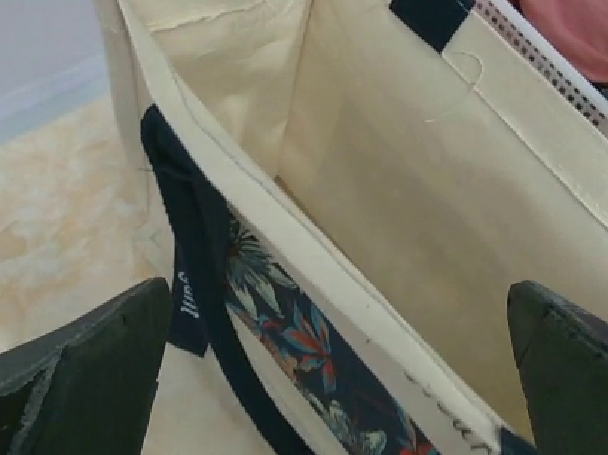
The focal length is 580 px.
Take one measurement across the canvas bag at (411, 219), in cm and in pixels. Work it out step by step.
Actual size ≈ 21.7 cm
Edges: (234, 387), (551, 88)
Apparent size = √((551 − 234)² + (387 − 88)²) = 436 px
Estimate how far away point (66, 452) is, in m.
0.095
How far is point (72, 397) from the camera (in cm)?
9.7
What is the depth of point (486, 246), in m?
0.330
